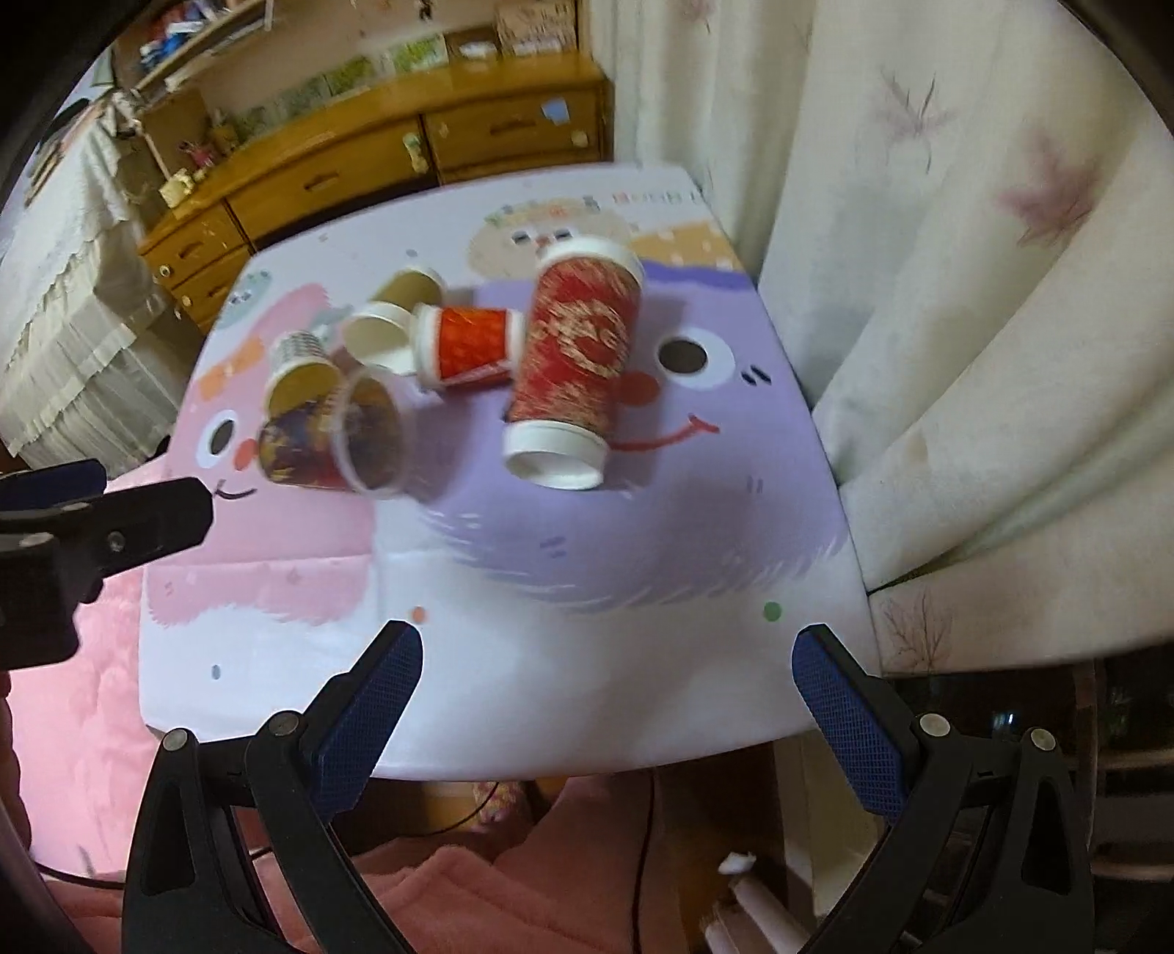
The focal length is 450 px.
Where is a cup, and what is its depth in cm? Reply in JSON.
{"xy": [560, 422], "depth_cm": 27.2}
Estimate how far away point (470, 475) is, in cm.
34.0
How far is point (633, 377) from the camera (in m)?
0.365
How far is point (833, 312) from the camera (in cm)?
32.9
